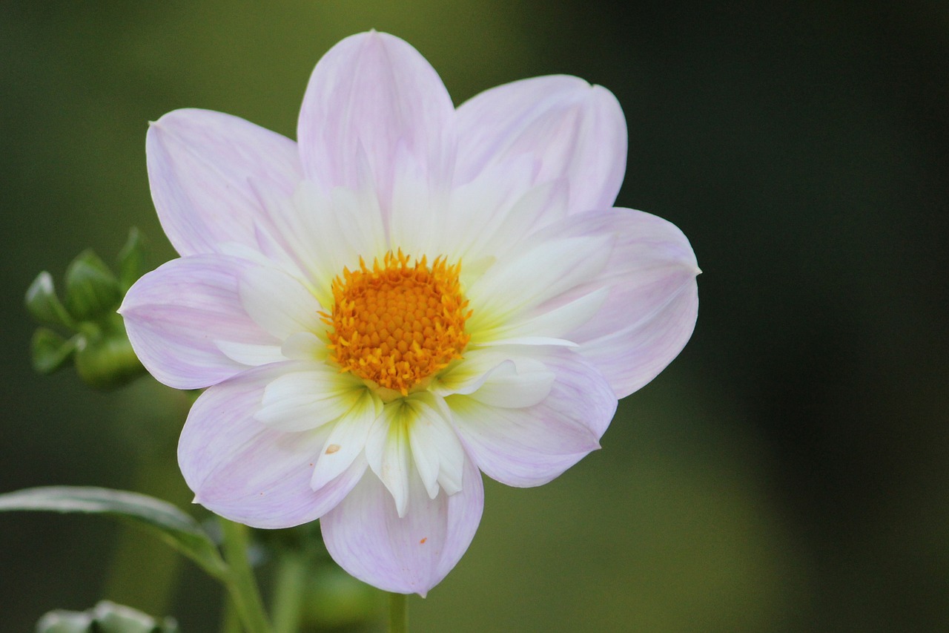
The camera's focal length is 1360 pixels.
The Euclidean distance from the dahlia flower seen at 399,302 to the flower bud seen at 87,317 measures 50 mm.
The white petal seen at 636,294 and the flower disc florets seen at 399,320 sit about 35 mm from each other.
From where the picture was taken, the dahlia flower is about 200 mm away.
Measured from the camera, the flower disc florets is 200 mm away.
